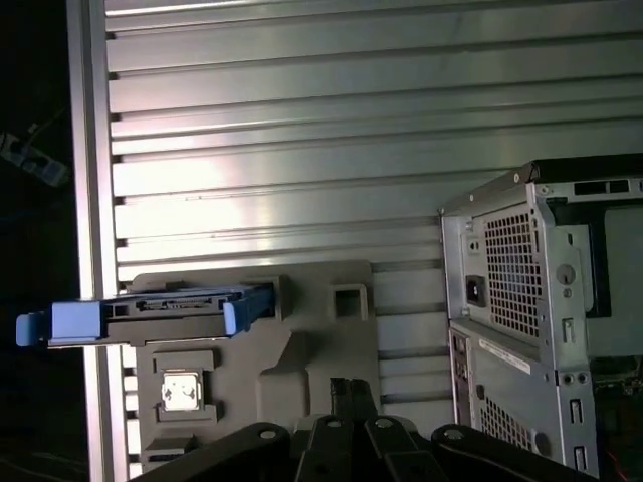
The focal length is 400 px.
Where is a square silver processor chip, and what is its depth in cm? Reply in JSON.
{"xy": [182, 387], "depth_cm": 34.3}
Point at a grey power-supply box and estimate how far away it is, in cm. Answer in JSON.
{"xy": [544, 241], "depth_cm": 19.1}
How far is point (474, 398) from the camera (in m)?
0.30
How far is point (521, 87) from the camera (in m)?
0.37
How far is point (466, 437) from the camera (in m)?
0.10
